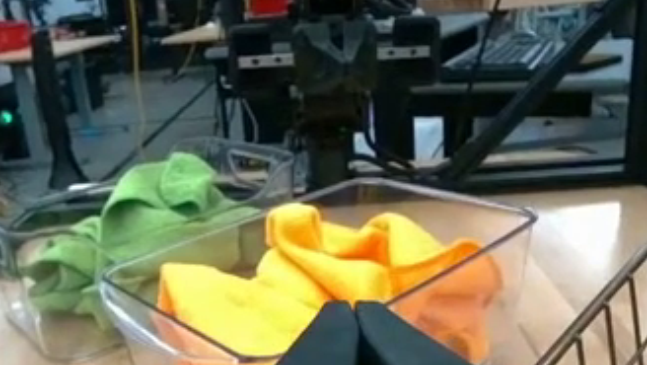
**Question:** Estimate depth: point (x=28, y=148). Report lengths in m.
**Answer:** It's 4.741 m away.

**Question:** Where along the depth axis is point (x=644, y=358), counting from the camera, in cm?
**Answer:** About 43.0 cm from the camera.

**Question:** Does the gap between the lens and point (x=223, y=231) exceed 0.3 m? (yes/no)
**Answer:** Yes.

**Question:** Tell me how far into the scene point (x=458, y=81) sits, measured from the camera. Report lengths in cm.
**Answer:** 115.1 cm from the camera.

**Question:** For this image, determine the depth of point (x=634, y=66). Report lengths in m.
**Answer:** It's about 0.741 m away.

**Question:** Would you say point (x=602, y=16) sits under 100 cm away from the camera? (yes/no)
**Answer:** Yes.

